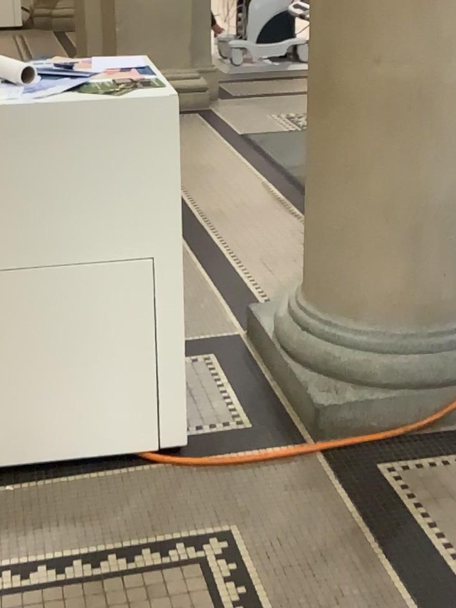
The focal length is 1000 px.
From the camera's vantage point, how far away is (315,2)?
2.64 meters

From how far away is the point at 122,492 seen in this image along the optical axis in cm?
262

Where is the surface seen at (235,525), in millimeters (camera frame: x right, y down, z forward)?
(17, 529, 2497)

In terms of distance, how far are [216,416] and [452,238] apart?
0.84 meters

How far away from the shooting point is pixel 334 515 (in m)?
2.54

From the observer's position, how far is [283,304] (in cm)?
309

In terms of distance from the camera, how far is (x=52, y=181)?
241 centimetres

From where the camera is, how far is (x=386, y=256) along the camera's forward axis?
2.82 metres

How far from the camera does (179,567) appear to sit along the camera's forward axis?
2351 millimetres

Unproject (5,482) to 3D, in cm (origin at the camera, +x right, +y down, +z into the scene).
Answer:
(-58, 46, 264)

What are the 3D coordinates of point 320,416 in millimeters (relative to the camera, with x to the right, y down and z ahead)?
(259, 314, 2891)

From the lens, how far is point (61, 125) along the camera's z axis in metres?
2.36

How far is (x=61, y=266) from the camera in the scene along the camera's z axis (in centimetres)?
250
